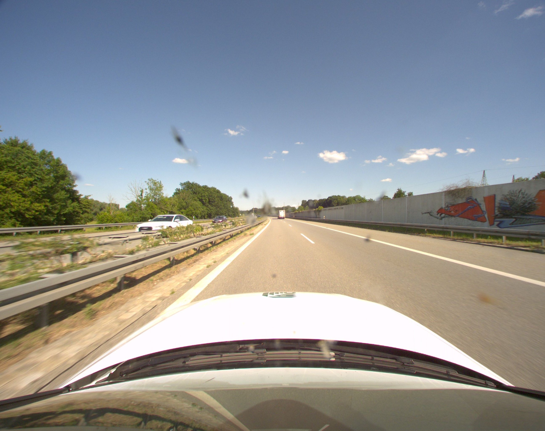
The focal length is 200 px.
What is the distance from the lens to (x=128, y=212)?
6061 centimetres

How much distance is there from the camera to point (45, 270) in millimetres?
2614

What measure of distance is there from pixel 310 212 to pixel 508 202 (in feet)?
169

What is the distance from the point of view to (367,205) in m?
26.3

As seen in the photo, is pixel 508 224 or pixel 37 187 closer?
pixel 508 224

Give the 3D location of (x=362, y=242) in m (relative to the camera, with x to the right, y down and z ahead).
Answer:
(4.63, 1.48, 10.98)

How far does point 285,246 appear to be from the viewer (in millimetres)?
9845

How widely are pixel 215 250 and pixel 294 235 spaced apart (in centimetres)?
768

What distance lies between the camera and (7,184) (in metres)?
23.4

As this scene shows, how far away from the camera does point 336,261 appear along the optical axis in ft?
21.6

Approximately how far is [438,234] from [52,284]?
16.6 metres

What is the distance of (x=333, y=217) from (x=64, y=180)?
157 feet

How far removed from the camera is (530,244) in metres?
8.19

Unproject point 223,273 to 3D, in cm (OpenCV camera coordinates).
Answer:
(-143, 159, 553)

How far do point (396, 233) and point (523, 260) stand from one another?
8.73 meters

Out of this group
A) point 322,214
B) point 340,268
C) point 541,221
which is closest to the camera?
point 340,268

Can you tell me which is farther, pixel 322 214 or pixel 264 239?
pixel 322 214

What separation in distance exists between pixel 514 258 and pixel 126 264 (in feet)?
35.6

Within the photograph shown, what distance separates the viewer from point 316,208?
54.4 meters

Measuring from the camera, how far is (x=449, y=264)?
5971mm

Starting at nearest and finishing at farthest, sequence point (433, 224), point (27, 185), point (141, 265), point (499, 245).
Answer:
point (141, 265) < point (499, 245) < point (433, 224) < point (27, 185)

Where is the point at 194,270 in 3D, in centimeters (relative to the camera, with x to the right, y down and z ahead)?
(-238, 161, 589)

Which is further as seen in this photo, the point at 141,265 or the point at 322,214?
the point at 322,214
